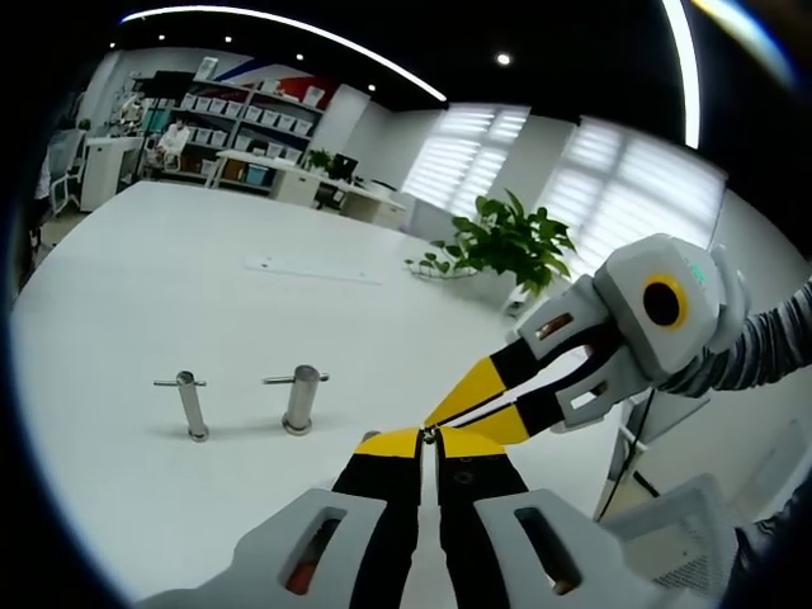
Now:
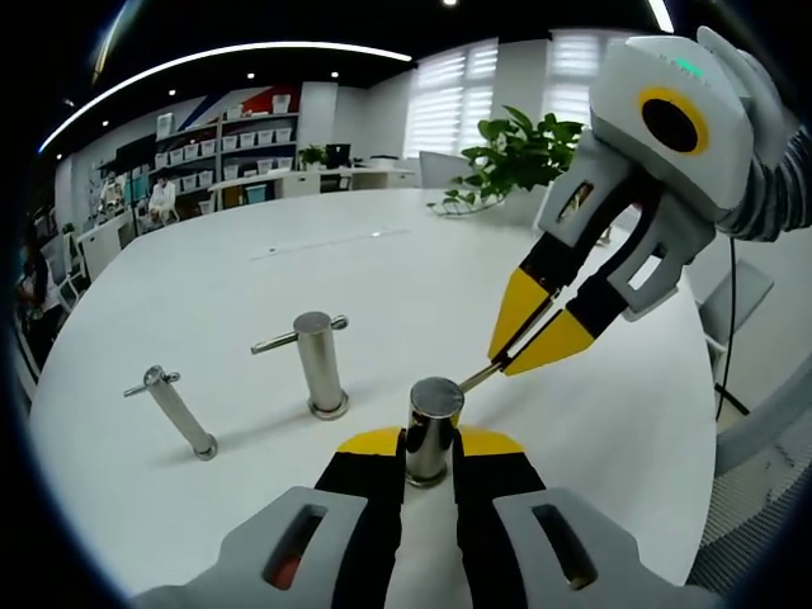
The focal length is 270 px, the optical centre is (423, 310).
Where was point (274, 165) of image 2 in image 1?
[282, 153]
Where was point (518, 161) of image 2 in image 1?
[498, 246]
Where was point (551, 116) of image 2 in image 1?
[544, 210]
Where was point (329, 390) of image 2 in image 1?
[302, 415]
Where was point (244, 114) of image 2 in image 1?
[277, 92]
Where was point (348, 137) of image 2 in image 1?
[358, 154]
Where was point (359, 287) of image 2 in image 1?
[331, 331]
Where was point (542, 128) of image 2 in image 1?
[531, 219]
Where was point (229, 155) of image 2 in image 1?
[247, 125]
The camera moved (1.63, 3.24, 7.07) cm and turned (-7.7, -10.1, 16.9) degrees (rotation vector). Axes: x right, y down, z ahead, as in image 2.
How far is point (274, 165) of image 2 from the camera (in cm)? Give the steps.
In image 1: (282, 153)
Lens distortion: too large to triangulate
Estimated depth ≈ 358.5 cm
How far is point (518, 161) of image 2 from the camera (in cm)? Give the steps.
In image 1: (498, 246)
Lens distortion: too large to triangulate
Estimated depth ≈ 60.4 cm
